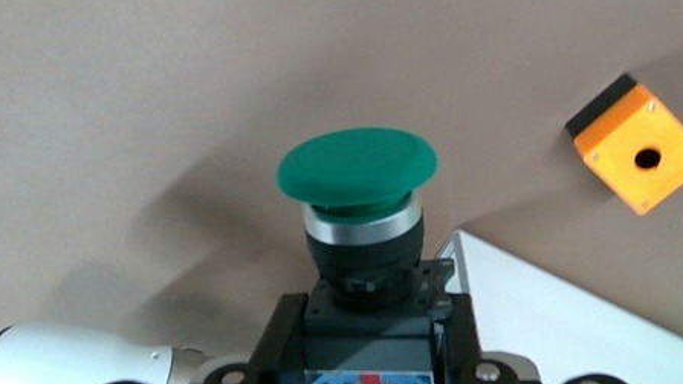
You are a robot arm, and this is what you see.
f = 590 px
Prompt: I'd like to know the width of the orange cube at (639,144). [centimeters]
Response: 9.7 cm.

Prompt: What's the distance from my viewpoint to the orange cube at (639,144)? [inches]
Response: 18.2 in.

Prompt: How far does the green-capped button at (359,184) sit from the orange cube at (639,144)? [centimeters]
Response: 37.9 cm.

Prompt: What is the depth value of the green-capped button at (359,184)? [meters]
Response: 0.133 m.

